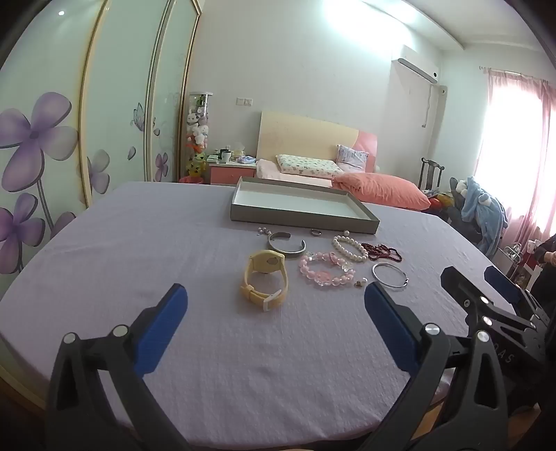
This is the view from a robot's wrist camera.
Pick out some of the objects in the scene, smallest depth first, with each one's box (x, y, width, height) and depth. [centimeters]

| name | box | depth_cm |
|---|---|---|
| yellow wristwatch | [240, 250, 48, 61] | 28.3 |
| pink bead bracelet | [299, 252, 56, 34] | 29.2 |
| white pearl bracelet | [332, 236, 36, 26] | 40.2 |
| gray rectangular tray | [230, 177, 149, 57] | 53.7 |
| coral pink pillow | [332, 173, 99, 38] | 136.2 |
| red nightstand | [209, 162, 47, 24] | 205.7 |

